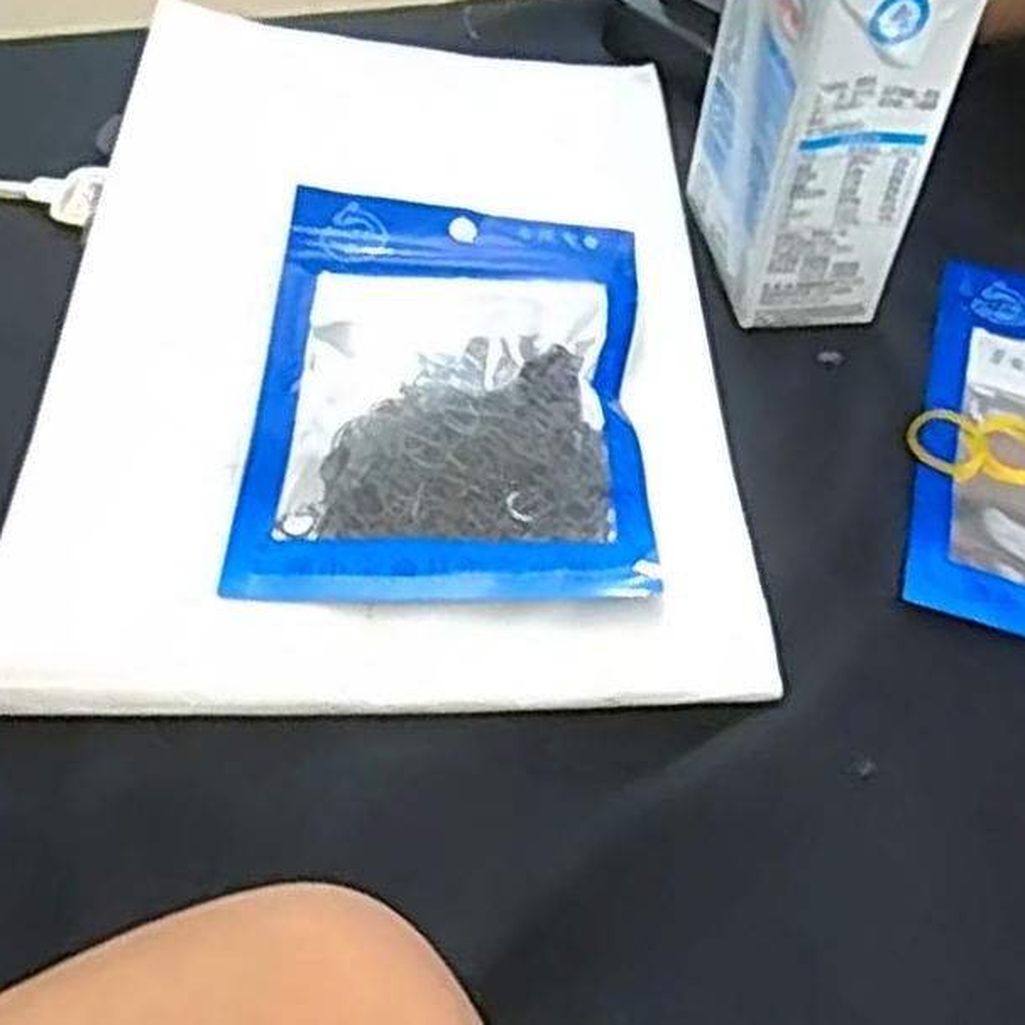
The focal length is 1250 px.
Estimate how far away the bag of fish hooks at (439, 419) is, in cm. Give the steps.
Endpoints: (218, 583), (662, 583)
Physical size: about 11.3 cm
Apparent size = 662 - 218 = 444 px
Depth = focal length * physical size / apparent size = 1250 * 11.3 / 444 = 31.8 cm
